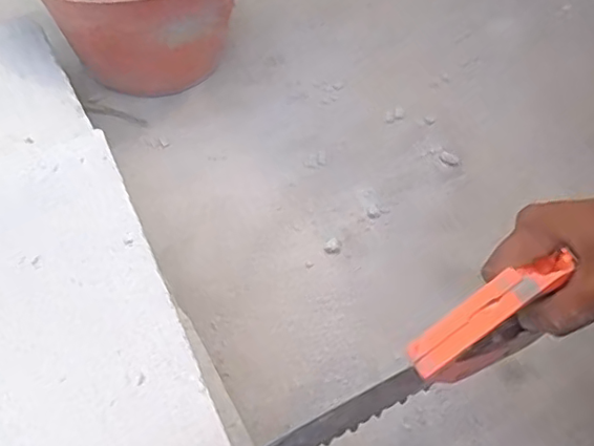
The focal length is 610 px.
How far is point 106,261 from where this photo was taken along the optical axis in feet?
1.47

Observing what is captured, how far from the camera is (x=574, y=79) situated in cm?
84.4

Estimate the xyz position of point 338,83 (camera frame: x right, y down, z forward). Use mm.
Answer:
(55, -188, 795)

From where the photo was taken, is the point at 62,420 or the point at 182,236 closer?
the point at 62,420

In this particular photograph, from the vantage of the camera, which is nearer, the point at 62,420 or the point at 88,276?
the point at 62,420

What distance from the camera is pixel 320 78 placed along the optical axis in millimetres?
800

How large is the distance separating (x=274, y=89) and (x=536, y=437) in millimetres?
484

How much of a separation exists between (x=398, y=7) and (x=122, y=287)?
25.34 inches

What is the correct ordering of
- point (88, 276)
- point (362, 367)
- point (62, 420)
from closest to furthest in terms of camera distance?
point (62, 420), point (88, 276), point (362, 367)

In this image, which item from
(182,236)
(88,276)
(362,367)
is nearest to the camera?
(88,276)

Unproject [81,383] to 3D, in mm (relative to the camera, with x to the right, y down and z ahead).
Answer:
(-140, 102, 404)

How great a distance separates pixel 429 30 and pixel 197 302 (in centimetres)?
52.7

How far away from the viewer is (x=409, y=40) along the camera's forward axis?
850 mm

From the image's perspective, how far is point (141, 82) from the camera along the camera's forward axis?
71.1 cm

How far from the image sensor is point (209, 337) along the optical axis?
59.1 cm

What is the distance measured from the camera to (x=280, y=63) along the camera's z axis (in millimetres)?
800

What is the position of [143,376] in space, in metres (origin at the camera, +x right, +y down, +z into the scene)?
(-0.101, 0.099, 0.410)

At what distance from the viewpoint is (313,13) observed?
2.822 ft

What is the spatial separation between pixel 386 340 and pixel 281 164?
23.5 cm

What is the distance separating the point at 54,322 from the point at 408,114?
512 millimetres

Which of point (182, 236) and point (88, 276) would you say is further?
point (182, 236)

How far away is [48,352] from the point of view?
16.19 inches

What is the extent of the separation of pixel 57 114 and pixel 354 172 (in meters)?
0.34
